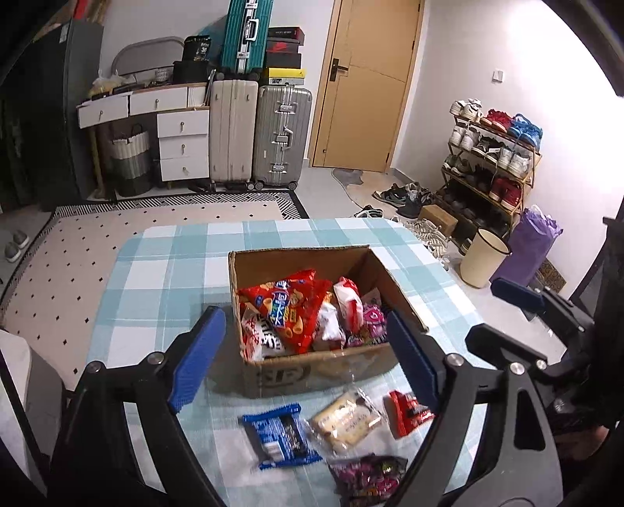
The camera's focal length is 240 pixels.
- Pixel (173, 123) or pixel (217, 171), farther from camera?
- pixel (217, 171)
- Pixel (446, 273) or pixel (141, 109), farther from camera?
- pixel (141, 109)
- Identify the one closer to the camera: pixel (158, 200) or pixel (308, 187).
- pixel (158, 200)
- Depth estimate for pixel (429, 63), please.
- about 1.65m
- In the actual world, pixel (158, 200) is how far from pixel (141, 109)?
- about 0.62m
- For the log: distance between pixel (429, 63) and pixel (217, 171)?
- about 2.26m
